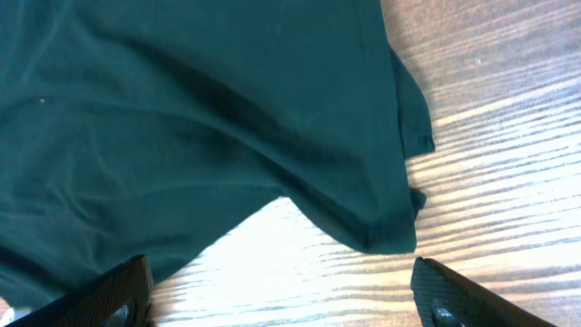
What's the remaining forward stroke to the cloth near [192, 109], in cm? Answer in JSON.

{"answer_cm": 15.1}

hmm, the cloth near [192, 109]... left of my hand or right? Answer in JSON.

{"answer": "left"}

